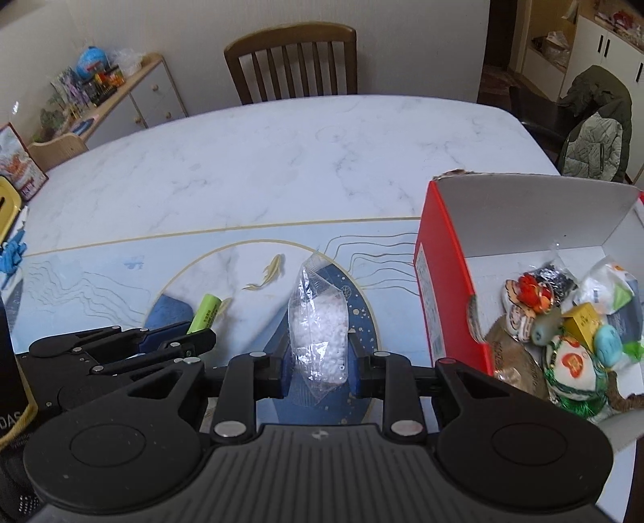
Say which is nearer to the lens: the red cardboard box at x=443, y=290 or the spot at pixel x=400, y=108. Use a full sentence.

The nearer to the camera, of the red cardboard box at x=443, y=290 and the spot at pixel x=400, y=108, is the red cardboard box at x=443, y=290.

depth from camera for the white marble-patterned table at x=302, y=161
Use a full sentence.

The white marble-patterned table at x=302, y=161 sits 0.389 m from the camera.

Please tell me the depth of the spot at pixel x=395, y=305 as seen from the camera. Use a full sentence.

The range from the camera to the spot at pixel x=395, y=305 is 0.269 m.

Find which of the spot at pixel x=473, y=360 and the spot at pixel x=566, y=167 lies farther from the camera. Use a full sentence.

When the spot at pixel x=473, y=360 and the spot at pixel x=566, y=167 are compared by camera distance, the farther is the spot at pixel x=566, y=167.

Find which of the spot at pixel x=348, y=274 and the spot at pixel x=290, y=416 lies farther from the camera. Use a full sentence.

In terms of distance to the camera, between the spot at pixel x=348, y=274 and the spot at pixel x=290, y=416 the larger belongs to the spot at pixel x=348, y=274.

